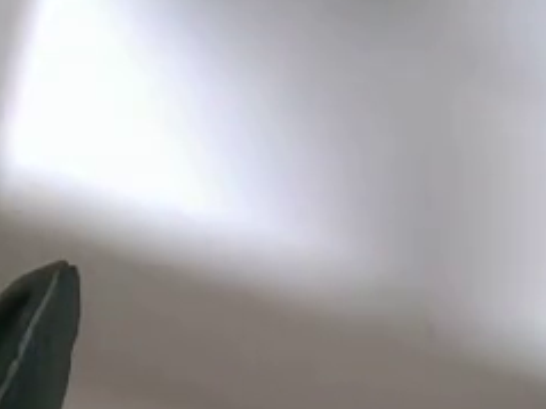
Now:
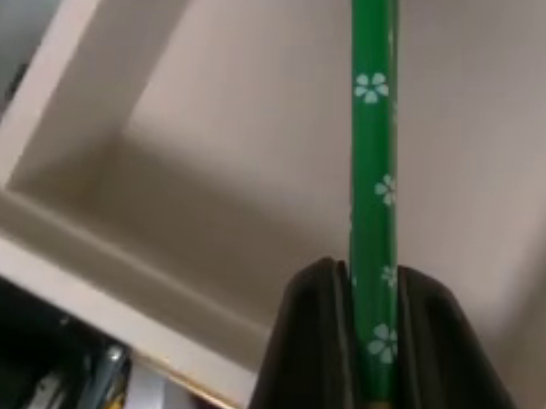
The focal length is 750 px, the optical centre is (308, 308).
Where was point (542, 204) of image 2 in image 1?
out of view
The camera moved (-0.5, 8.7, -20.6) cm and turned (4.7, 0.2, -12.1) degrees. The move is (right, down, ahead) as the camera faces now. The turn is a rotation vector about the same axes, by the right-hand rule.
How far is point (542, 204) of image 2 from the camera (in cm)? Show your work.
Match in image 1: out of view, so can't triangulate
Depth by eye ≈ 56.5 cm
